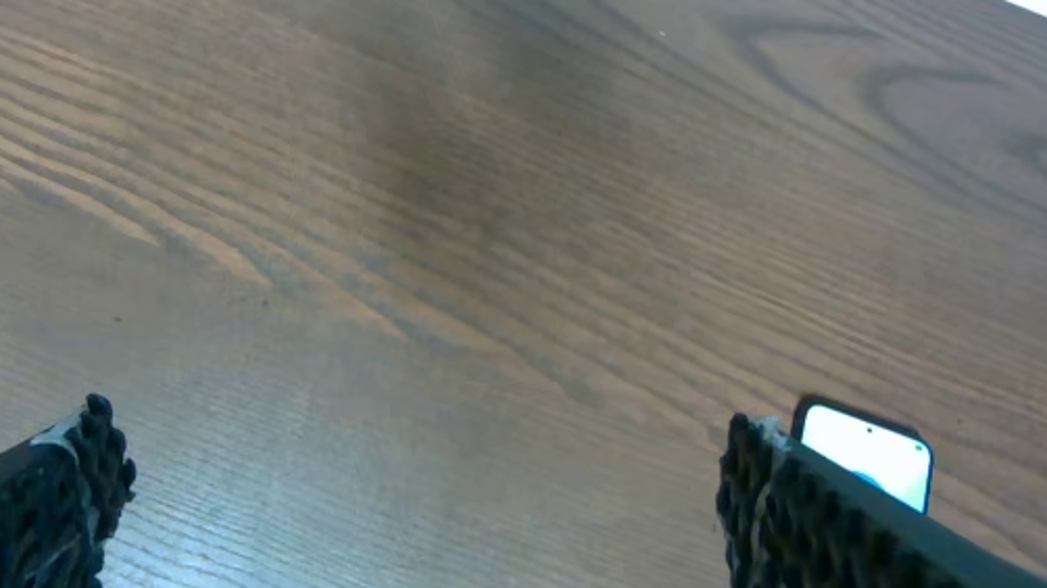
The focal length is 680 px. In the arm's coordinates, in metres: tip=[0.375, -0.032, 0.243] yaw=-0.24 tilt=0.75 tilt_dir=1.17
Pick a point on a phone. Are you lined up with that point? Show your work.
Phone: pixel (866, 443)
Going straight down, the gripper lands at: (352, 429)
Error right in the picture ≈ 0.270 m
Error up in the picture ≈ -0.006 m
Picture right, in the arm's axes = (cos(yaw), sin(yaw)) = (cos(-0.24), sin(-0.24)) = (0.971, -0.238)
Picture up, in the arm's axes = (-sin(yaw), cos(yaw)) = (0.238, 0.971)
Move = error right × picture right + error up × picture up = 0.270 × (0.971, -0.238) + (-0.006) × (0.238, 0.971) = (0.261, -0.070) m
Goal = tip + move = (0.375, -0.032) + (0.261, -0.070) = (0.636, -0.102) m
Length of the move = √(0.261² + (-0.070)²) = 0.270 m
Lined up (within 0.02 m)? 0.270 ≥ 0.02, so no
